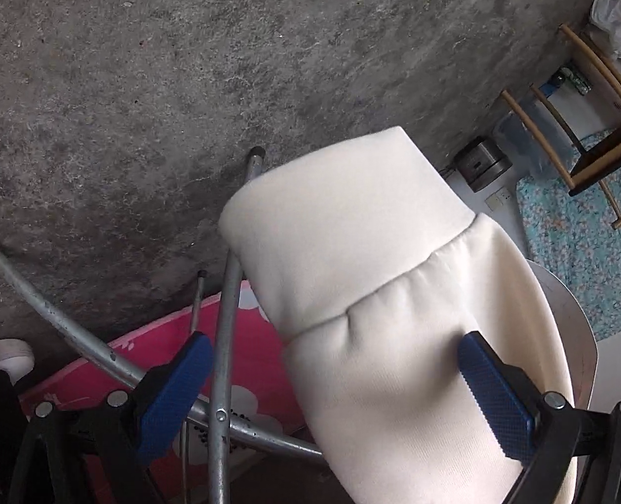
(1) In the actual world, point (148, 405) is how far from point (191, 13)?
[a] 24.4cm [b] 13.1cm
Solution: [a]
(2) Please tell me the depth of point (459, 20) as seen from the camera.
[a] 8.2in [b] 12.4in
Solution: [b]
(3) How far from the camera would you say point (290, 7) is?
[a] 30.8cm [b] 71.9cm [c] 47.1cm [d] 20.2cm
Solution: [d]
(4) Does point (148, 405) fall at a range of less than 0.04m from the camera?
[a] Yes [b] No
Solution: [b]
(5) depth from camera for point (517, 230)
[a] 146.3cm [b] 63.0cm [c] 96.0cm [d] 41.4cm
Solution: [a]
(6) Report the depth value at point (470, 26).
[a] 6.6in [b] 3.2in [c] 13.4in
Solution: [c]
